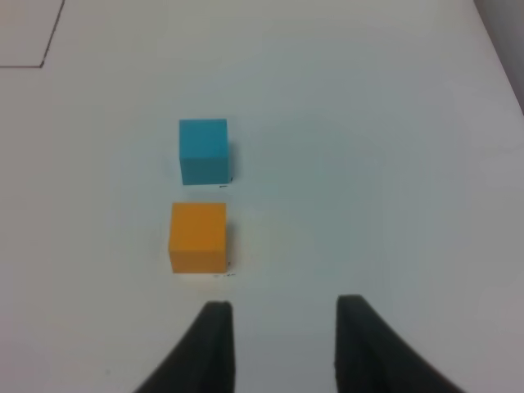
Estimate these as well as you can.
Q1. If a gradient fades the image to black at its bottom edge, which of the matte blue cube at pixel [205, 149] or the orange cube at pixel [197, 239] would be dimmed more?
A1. The orange cube.

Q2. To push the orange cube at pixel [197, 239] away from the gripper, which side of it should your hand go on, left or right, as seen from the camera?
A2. Right.

